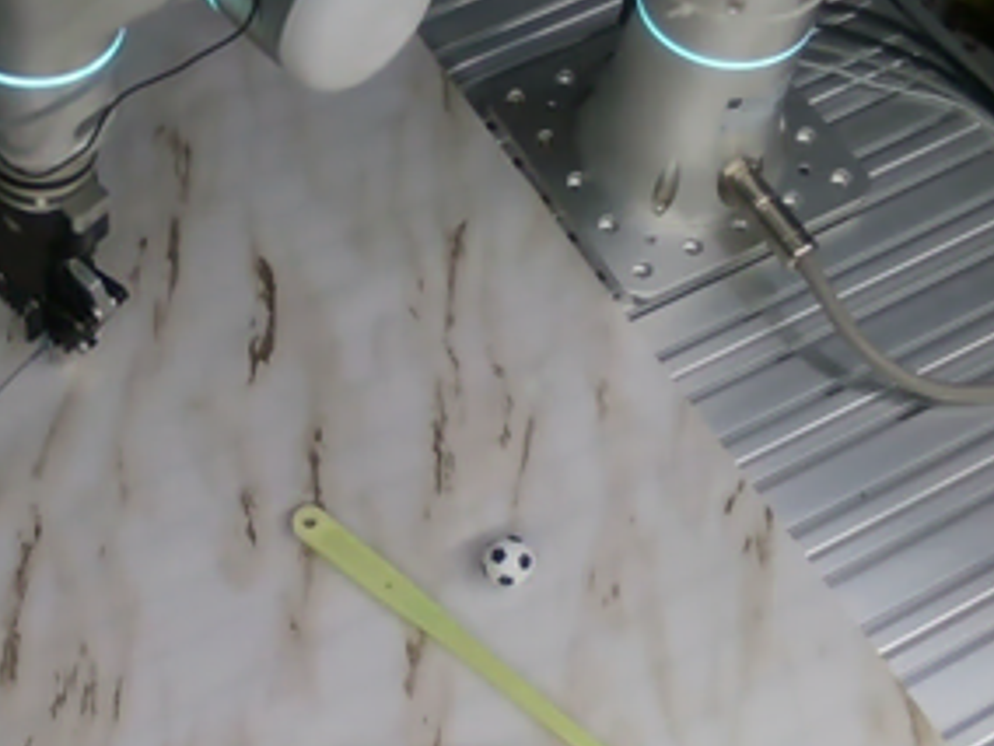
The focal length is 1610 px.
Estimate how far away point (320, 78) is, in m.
0.83
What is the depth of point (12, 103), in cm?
87.5
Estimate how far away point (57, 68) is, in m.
0.85
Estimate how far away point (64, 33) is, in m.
0.83
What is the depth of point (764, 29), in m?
1.06
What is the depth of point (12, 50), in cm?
83.8
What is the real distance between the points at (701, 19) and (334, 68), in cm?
34.6
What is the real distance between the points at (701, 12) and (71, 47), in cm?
44.0
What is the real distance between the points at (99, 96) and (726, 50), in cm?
43.7
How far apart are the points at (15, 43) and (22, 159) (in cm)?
9.3
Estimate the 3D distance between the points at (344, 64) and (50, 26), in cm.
15.2
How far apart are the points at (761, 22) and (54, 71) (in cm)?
47.6
